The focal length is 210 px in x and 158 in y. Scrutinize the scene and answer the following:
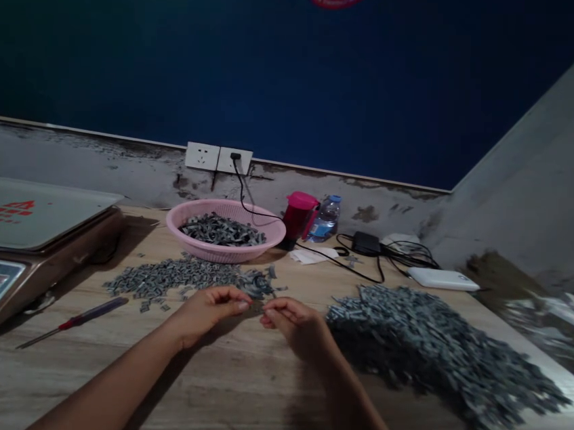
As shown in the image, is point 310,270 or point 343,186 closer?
point 310,270

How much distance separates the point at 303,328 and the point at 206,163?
53.6 cm

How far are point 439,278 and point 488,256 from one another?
1.166 ft

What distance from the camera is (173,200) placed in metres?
0.624

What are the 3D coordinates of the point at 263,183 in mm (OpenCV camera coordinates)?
(-76, -126, 637)

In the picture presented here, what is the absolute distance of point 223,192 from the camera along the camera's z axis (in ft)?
2.098

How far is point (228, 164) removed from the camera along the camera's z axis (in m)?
0.571

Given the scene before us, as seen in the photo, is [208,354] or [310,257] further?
[310,257]

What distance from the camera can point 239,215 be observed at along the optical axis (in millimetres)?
641

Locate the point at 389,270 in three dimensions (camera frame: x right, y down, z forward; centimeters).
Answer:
(27.3, 20.2, 65.8)

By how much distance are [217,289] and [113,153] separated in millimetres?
569

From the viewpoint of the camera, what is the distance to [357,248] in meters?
0.694

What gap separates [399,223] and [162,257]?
76.3 cm

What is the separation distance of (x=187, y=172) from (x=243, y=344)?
1.782 feet

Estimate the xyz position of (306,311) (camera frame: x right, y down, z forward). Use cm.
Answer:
(2.2, 17.1, 29.6)

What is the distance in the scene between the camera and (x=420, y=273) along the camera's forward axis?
0.647m

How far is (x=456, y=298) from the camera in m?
0.617

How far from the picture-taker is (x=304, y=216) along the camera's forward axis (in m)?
0.637

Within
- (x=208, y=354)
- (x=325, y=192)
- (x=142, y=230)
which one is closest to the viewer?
(x=208, y=354)

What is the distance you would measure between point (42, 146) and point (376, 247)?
102.9 cm

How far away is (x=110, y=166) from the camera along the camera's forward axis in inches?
20.77

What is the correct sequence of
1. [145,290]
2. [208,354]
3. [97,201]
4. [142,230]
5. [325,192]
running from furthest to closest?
[325,192] → [142,230] → [97,201] → [145,290] → [208,354]

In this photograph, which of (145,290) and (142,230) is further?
(142,230)
